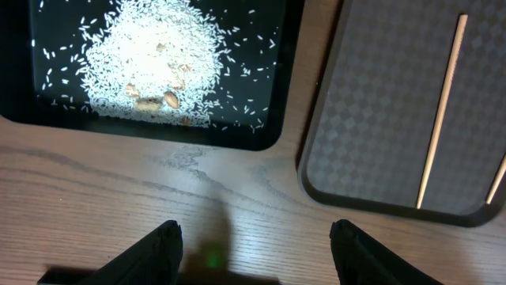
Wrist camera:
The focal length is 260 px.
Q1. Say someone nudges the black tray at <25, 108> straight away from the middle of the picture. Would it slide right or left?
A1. Left.

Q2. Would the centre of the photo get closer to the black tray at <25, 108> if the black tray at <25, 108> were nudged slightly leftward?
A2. No.

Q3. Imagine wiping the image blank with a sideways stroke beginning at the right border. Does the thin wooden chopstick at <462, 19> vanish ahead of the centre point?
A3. Yes.

